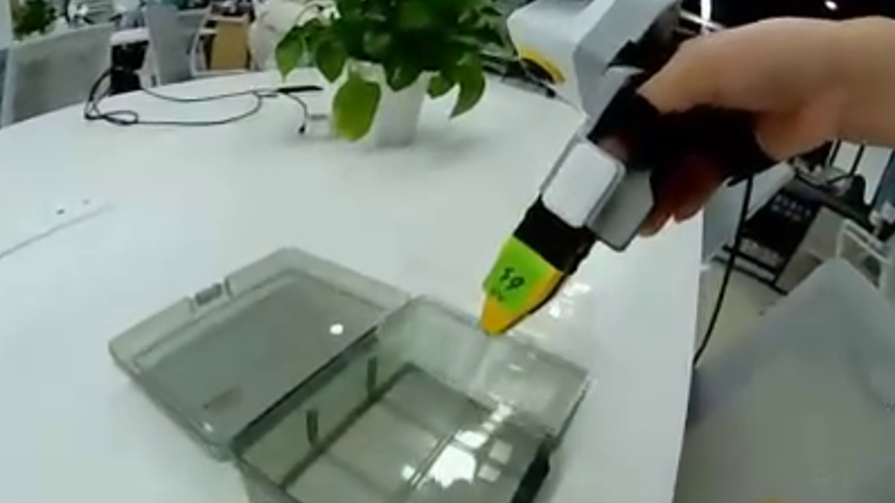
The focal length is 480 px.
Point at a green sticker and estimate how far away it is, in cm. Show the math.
Position in the image: (521, 271)
Endpoints: (496, 299), (536, 253)
Size in the image = sqrt((536 - 496)**2 + (299 - 253)**2) = 61 px
True size ~ 2.7 cm
Depth = focal length * true size / size in the image = 480 * 2.7 / 61 = 21.2 cm
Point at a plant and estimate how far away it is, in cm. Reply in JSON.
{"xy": [411, 23], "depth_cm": 54.3}
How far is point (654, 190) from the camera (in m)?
0.210
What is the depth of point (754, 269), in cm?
287.9
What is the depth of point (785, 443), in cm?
25.4
